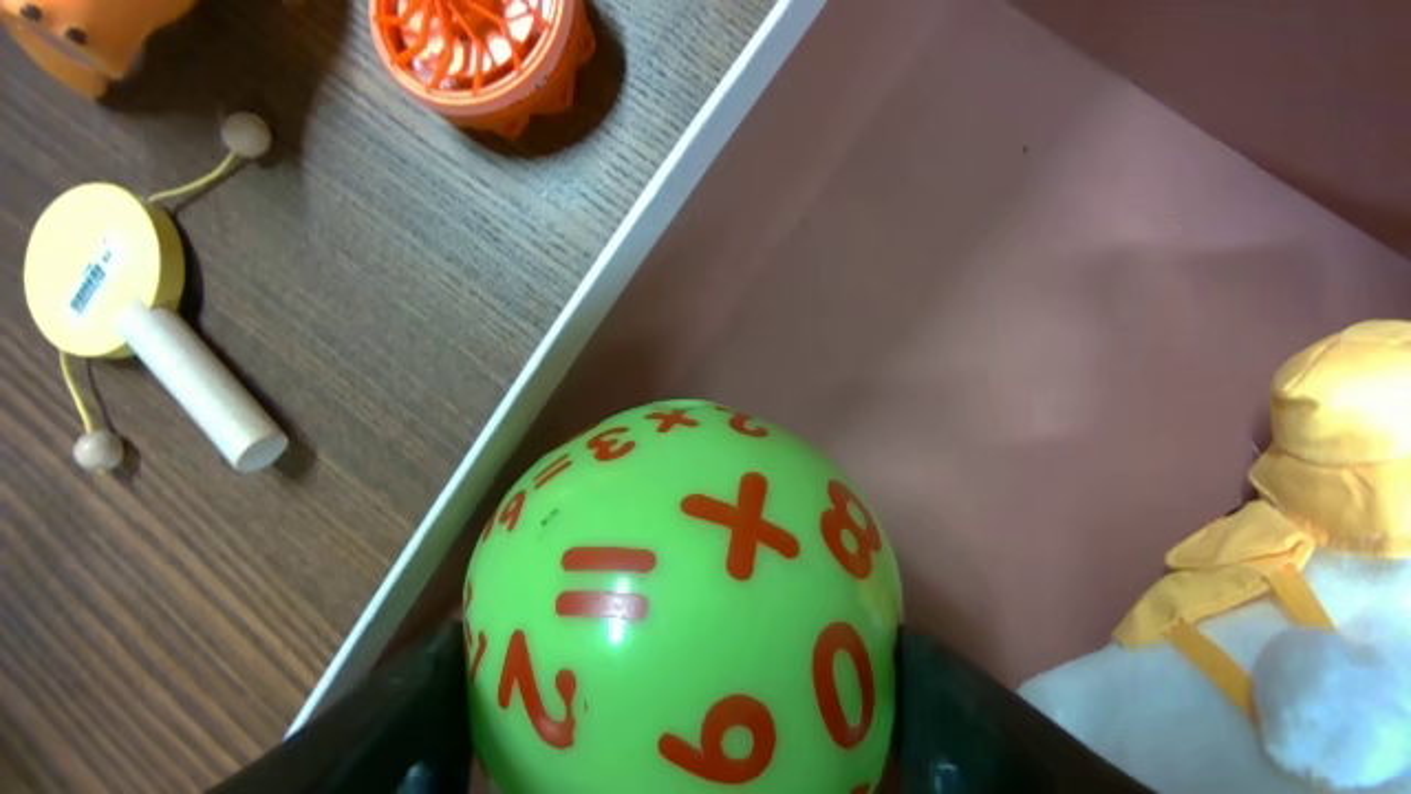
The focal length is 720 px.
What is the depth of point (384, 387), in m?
0.20
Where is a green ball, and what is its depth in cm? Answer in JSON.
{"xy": [684, 583], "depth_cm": 7.7}
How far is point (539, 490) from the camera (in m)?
0.09
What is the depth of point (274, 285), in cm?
20.4
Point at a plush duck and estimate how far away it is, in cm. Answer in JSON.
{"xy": [1242, 695], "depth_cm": 11.8}
